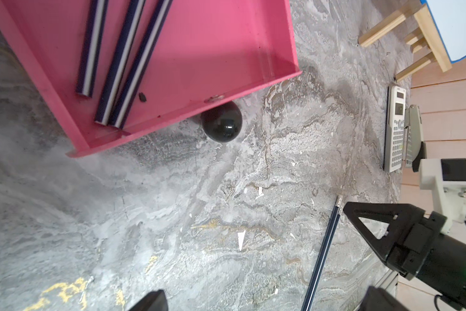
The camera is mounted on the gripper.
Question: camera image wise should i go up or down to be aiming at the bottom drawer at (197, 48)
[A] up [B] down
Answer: A

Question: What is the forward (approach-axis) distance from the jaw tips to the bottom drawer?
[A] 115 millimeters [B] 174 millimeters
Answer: A

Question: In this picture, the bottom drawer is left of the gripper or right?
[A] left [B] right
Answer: A

